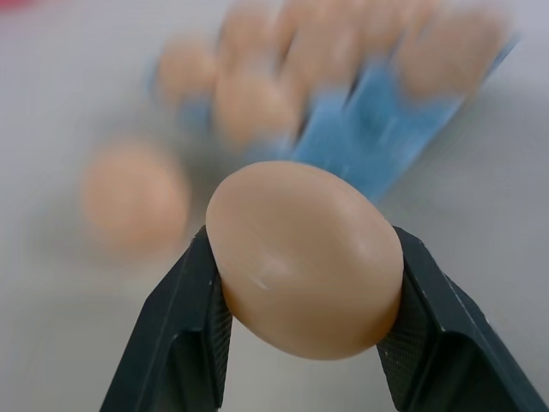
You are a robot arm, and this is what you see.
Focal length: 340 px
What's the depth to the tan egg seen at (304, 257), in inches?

Its depth is about 2.5in.

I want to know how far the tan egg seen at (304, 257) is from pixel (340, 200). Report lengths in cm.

About 1.5cm.

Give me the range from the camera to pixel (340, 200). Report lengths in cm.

Somewhere near 7.1cm.

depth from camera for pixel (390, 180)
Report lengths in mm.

It's roughly 164mm from the lens.

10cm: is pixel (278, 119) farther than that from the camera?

Yes.

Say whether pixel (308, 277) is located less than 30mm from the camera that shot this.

No.

